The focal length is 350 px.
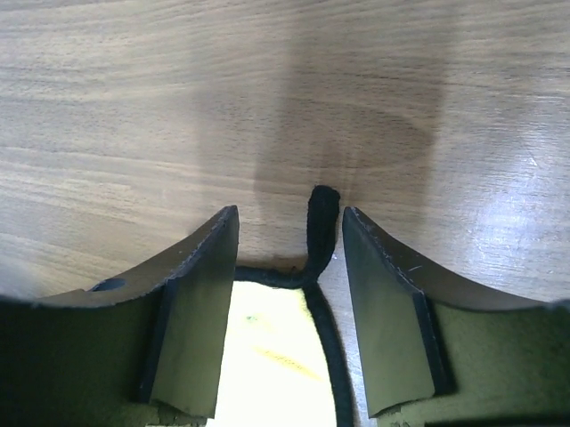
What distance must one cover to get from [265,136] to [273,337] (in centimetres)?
11.0

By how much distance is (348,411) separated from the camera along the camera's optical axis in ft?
0.61

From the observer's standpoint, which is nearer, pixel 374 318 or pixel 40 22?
pixel 374 318

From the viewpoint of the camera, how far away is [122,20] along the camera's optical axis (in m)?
0.18

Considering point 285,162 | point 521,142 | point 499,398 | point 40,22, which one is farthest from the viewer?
point 40,22

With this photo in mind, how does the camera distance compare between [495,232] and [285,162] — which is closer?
[495,232]

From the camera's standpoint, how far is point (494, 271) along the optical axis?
0.484 feet

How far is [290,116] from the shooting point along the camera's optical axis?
16.3 centimetres

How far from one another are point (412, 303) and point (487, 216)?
9.7 cm

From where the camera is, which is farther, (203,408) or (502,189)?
(502,189)

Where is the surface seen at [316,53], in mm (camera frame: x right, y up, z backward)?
(14, 71, -153)

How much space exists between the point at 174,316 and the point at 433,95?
0.13m

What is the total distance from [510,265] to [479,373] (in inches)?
4.62

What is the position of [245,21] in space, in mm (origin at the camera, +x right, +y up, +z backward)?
(-19, 89, -160)

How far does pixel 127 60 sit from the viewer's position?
186 millimetres

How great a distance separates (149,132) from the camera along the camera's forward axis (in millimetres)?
191

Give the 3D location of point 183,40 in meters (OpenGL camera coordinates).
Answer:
(-0.051, 0.086, -0.173)

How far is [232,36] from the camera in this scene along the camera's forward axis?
16.4 centimetres

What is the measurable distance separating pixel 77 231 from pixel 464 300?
0.23m

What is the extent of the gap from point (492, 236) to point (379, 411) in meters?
0.09

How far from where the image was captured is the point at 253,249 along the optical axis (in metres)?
0.18

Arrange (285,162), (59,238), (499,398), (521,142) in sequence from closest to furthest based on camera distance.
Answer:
(499,398) < (521,142) < (285,162) < (59,238)

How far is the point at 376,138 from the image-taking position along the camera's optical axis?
0.500ft
